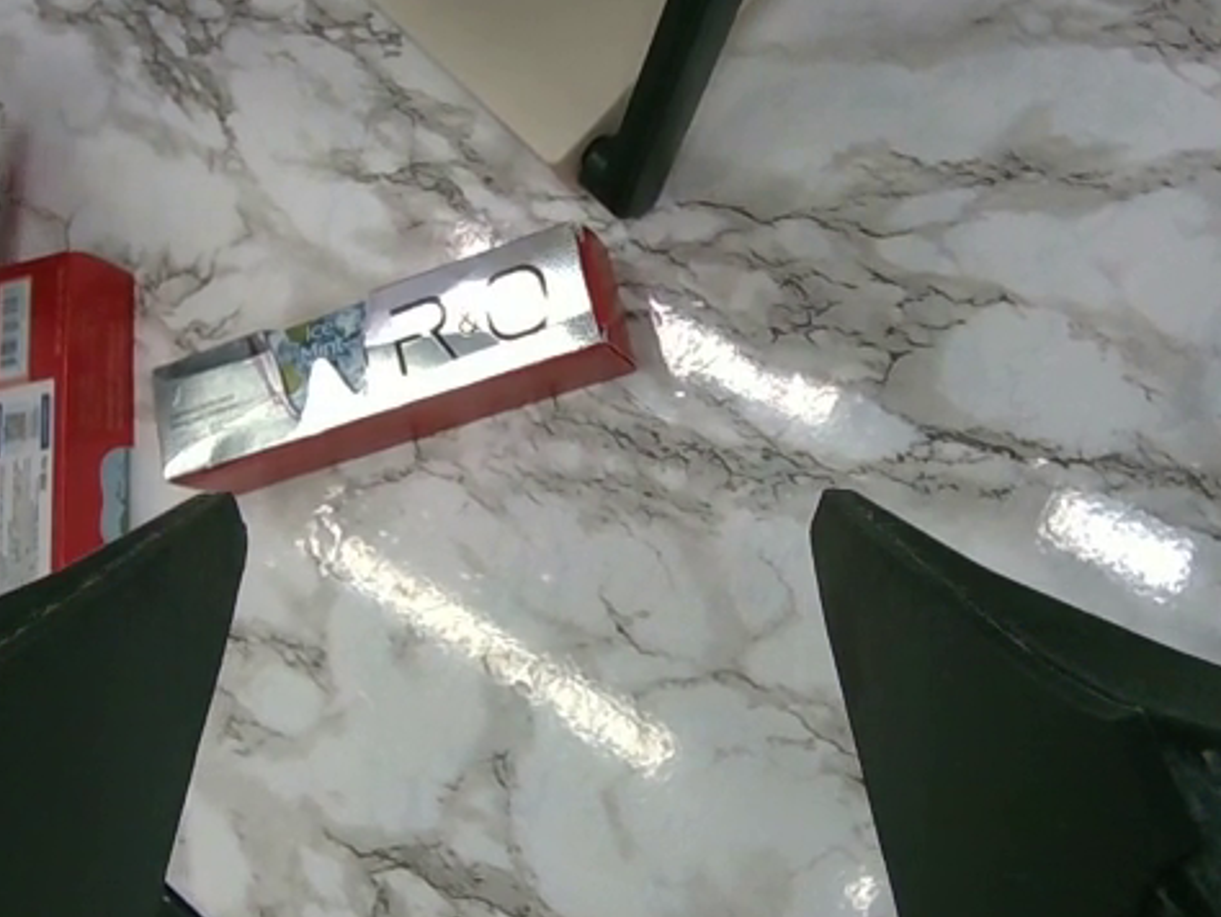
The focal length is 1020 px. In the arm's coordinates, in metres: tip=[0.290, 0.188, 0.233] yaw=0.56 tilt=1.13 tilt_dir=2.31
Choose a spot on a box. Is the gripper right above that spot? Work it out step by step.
Box: pixel (513, 325)
Going straight down, the gripper lands at: (767, 568)
Error right in the picture ~ -0.075 m
Error up in the picture ~ 0.082 m
Picture right, in the arm's axes = (cos(yaw), sin(yaw)) = (cos(0.56), sin(0.56)) = (0.847, 0.531)
Picture up, in the arm's axes = (-sin(yaw), cos(yaw)) = (-0.531, 0.847)
Move = error right * picture right + error up * picture up = -0.075 * (0.847, 0.531) + 0.082 * (-0.531, 0.847) = (-0.107, 0.030) m
Target = tip + move = (0.290, 0.188) + (-0.107, 0.030) = (0.183, 0.218) m
Length of the move = sqrt((-0.107)**2 + 0.030**2) = 0.111 m
Lined up (within 0.02 m)? 0.111 >= 0.02, so no
